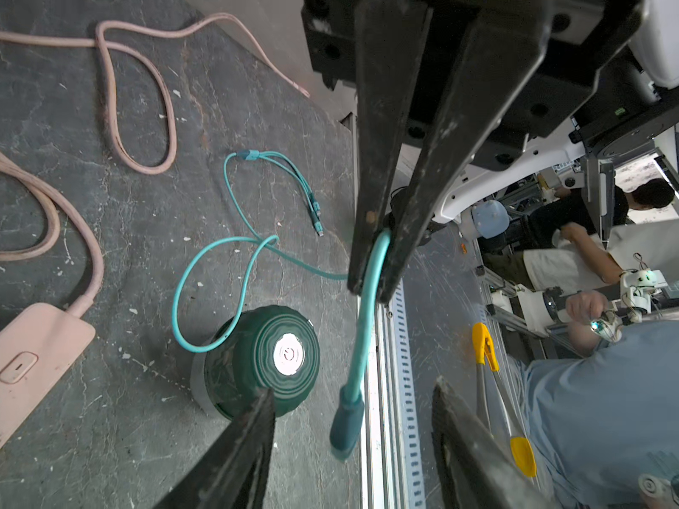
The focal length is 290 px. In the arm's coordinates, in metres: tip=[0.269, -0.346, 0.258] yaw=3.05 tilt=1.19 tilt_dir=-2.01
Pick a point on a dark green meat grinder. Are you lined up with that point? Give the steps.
Dark green meat grinder: at (262, 361)
Where the gripper would land if it went straight down: (171, 429)
Offset right in the picture ≈ 0.024 m
Offset up in the picture ≈ 0.038 m
Picture right, in the arm's axes = (cos(yaw), sin(yaw)) = (cos(3.05), sin(3.05)) = (-0.996, 0.091)
Picture up, in the arm's axes = (-sin(yaw), cos(yaw)) = (-0.091, -0.996)
Move = offset right · picture right + offset up · picture up = 0.024 · (-0.996, 0.091) + 0.038 · (-0.091, -0.996) = (-0.027, -0.036) m
Goal = tip + move = (0.269, -0.346) + (-0.027, -0.036) = (0.242, -0.382) m
Distance to move = √((-0.027)² + (-0.036)²) = 0.045 m
Lined up (within 0.02 m)? 0.045 ≥ 0.02, so no
